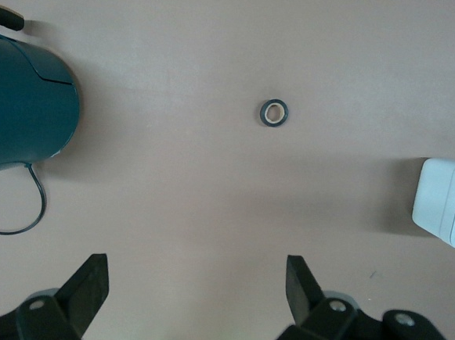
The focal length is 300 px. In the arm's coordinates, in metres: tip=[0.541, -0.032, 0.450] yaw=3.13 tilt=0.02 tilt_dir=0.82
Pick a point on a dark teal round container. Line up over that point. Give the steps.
Dark teal round container: pixel (10, 110)
Spot straight below the gripper: (214, 167)
Gap right in the image ≈ -0.264 m
Gap up in the image ≈ 0.110 m
Image right, in the arm's axes = (cos(yaw), sin(yaw)) = (cos(3.13), sin(3.13)) = (-1.000, 0.012)
Image up, in the arm's axes = (-sin(yaw), cos(yaw)) = (-0.012, -1.000)
Move = gap right * image right + gap up * image up = -0.264 * (-1.000, 0.012) + 0.110 * (-0.012, -1.000) = (0.263, -0.113) m
Target = tip + move = (0.541, -0.032) + (0.263, -0.113) = (0.804, -0.145) m
Length of the move = sqrt(0.263^2 + (-0.113)^2) = 0.286 m
Lined up to begin with (within 0.02 m)? 0.286 >= 0.02, so no
